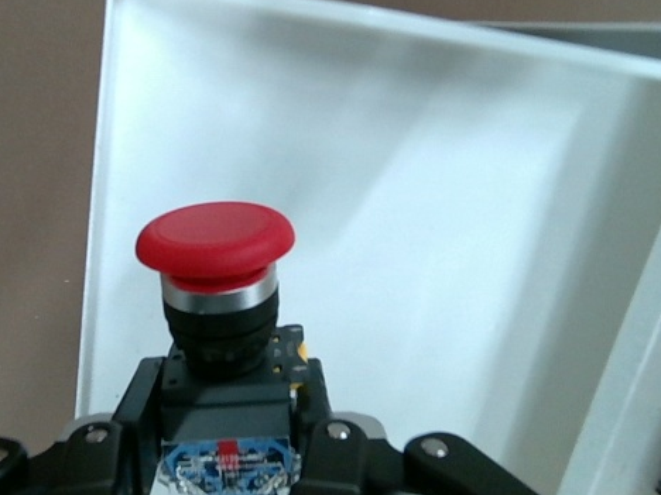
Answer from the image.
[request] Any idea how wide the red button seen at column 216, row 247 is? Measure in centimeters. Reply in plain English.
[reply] The estimated width of the red button seen at column 216, row 247 is 3.9 centimeters.
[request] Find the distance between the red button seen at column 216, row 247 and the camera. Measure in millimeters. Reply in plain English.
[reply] The red button seen at column 216, row 247 appears at a camera distance of 133 millimeters.
